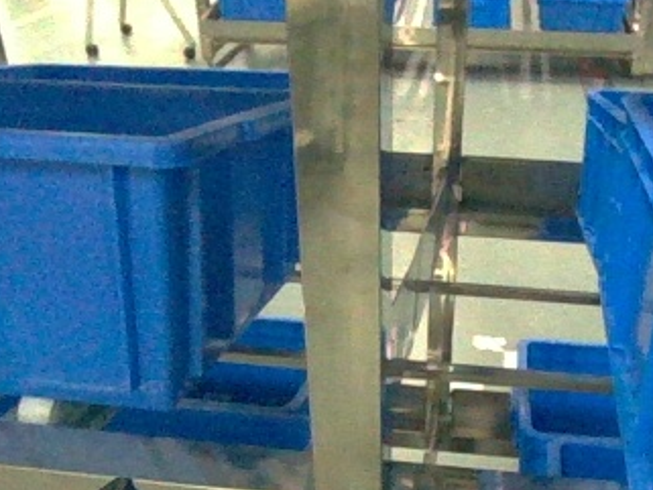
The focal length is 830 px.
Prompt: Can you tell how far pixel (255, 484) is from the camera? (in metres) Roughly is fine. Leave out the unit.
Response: 0.47

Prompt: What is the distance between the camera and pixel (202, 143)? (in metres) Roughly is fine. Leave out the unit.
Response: 0.50

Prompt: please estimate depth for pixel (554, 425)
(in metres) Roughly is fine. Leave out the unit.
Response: 1.05

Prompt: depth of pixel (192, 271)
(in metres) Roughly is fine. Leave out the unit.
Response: 0.53

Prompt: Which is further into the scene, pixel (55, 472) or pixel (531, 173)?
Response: pixel (531, 173)

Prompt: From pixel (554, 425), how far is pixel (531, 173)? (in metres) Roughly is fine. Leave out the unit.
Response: 0.34

